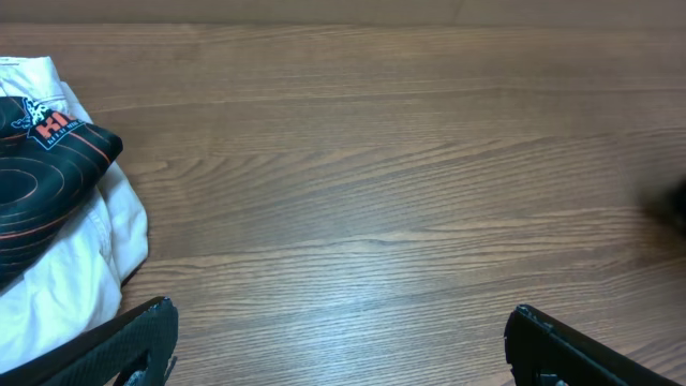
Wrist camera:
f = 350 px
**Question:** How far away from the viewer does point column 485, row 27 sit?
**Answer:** 62.8 cm or so.

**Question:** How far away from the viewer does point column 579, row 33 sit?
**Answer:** 66.1 cm or so.

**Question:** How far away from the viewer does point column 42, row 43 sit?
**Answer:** 46.9 cm or so.

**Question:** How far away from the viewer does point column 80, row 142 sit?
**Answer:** 29.0 cm or so.

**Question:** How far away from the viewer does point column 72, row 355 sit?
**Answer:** 6.1 cm or so.

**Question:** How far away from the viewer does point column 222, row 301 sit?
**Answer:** 33.8 cm or so.

